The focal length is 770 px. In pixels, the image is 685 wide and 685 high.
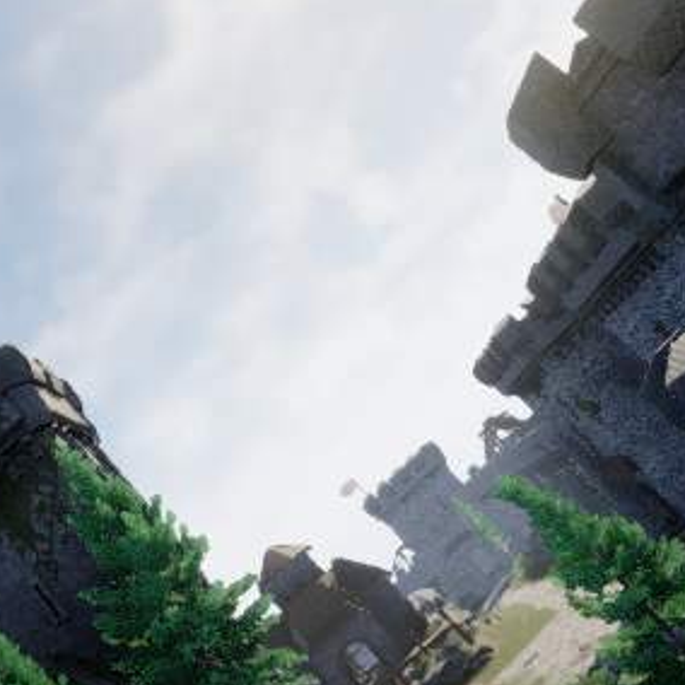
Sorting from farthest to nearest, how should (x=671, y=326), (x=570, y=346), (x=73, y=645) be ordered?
(x=570, y=346) → (x=671, y=326) → (x=73, y=645)

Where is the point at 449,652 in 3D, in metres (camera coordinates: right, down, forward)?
(7.59, 23.71, 59.58)

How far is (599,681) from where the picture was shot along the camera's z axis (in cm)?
3340

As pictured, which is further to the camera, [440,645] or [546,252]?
[440,645]

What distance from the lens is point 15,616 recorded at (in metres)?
26.2

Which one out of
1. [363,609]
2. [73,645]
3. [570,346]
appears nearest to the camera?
[73,645]

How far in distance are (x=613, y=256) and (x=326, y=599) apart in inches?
1541

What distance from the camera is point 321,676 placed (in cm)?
6170

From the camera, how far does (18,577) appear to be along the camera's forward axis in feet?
87.1

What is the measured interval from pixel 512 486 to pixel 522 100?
35.6ft

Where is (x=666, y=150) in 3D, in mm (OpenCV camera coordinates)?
(5608, -3369, 15723)

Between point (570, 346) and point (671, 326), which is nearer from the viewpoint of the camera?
point (671, 326)

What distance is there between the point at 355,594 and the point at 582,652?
21.2m

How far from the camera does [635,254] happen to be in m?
34.6

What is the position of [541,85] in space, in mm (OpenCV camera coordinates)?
(3617, -4900, 16490)

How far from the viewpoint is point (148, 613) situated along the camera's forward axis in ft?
68.9

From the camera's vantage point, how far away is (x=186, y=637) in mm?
20853

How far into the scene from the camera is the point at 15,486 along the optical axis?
27.5 m

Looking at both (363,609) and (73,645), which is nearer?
(73,645)

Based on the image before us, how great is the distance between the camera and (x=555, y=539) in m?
22.4

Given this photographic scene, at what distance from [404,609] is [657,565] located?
47627mm

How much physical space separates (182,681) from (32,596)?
29.2 feet

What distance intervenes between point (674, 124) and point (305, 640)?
183ft
